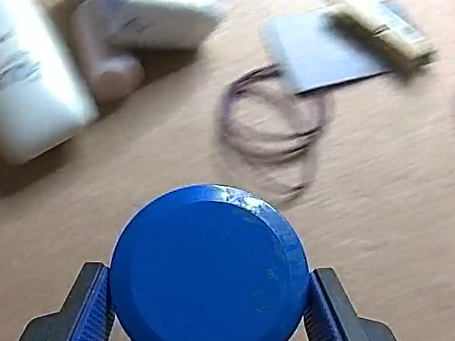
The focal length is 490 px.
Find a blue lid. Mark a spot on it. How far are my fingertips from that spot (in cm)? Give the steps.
Where the fingertips would meet: pixel (209, 273), depth ≈ 13.1 cm
Blue lid: pixel (208, 270), depth ≈ 11.5 cm
Ahead = object depth - fingertip depth = 11.5 - 13.1 = -1.6 cm
Right of the fingertips ≈ 0.0 cm
Down from the fingertips ≈ -0.5 cm
Distance = sqrt(ahead^2 + right^2 + down^2) = sqrt((-1.6)^2 + 0.0^2 + (-0.5)^2) = 1.7 cm
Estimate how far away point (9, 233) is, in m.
0.17
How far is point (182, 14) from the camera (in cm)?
20.9
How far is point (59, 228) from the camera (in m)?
0.18
